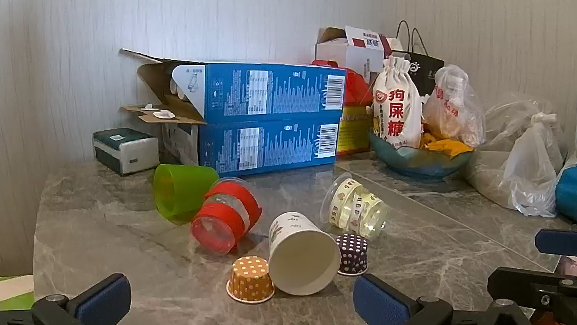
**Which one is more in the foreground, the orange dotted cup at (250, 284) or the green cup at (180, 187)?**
orange dotted cup

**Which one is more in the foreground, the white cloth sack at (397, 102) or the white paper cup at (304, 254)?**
white paper cup

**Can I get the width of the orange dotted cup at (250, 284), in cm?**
4.1

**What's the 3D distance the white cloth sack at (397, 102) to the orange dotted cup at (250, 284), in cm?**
49.5

